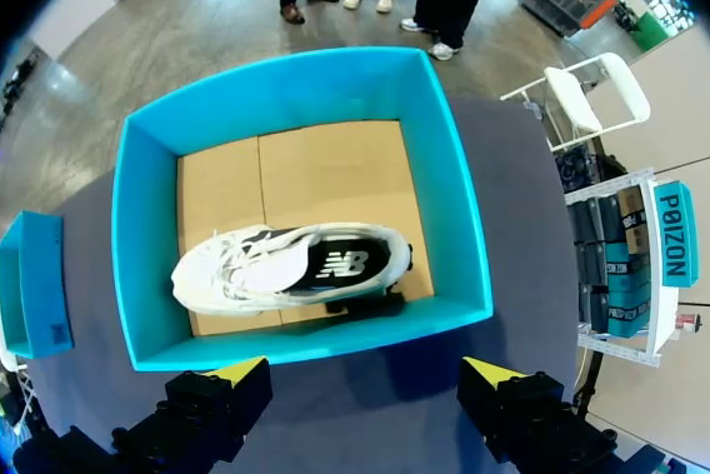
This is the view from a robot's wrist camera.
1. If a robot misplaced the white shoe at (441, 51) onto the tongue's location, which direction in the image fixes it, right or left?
right
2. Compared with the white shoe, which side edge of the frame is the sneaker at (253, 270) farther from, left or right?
right
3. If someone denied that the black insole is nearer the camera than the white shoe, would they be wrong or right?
wrong
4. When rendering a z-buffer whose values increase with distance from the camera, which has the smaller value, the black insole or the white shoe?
the black insole
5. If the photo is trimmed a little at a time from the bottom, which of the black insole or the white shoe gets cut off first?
the black insole
